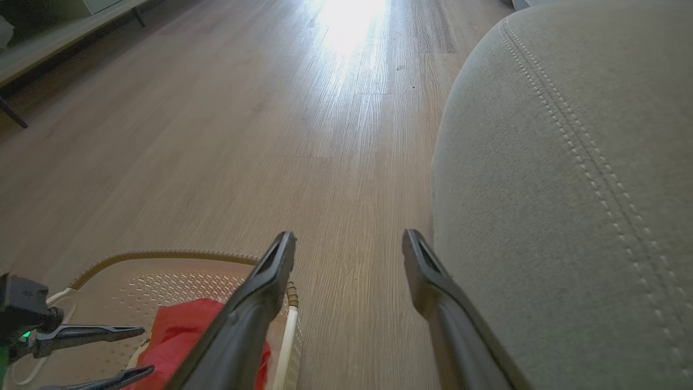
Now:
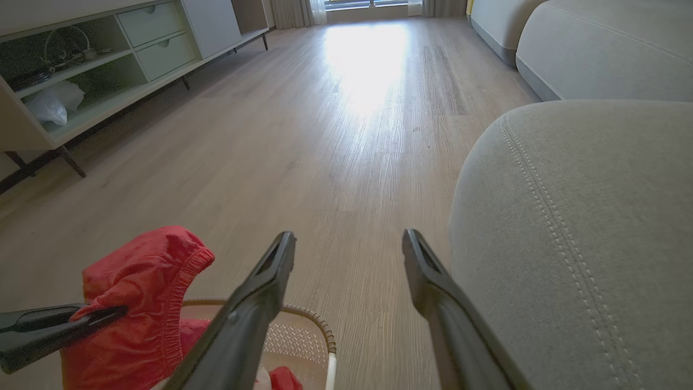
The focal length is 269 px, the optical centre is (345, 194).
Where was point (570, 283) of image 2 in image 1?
[594, 203]
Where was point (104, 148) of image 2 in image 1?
[49, 95]
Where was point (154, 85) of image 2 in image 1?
[98, 18]
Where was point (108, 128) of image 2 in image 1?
[52, 73]
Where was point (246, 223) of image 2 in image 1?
[207, 172]
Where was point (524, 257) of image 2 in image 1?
[526, 179]
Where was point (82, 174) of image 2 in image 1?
[23, 125]
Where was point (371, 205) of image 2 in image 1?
[348, 149]
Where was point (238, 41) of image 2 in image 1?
out of view
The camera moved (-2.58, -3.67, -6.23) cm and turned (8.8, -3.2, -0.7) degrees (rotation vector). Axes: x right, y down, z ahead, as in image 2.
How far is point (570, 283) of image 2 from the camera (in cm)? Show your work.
Match in image 1: (594, 203)
Lens distortion: small
Corrected for the turn = (594, 203) rotated by (-8.8, 3.2, 0.7) degrees = (628, 250)
Parallax in x = 628 - 570 = 58 px
Pixels from centre = 628 - 345 = 283 px
Depth = (focal length * move right - pixels from centre * move ahead) / parallax = (269 * (-2.58) - 283 * (-6.23)) / 58 = (-694.02 - (-1763.09)) / 58 = 1069.07 / 58 = 18.4 cm
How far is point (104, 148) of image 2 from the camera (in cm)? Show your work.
Match in image 1: (49, 95)
Lens distortion: too large to triangulate
Estimated depth ~ 118.1 cm
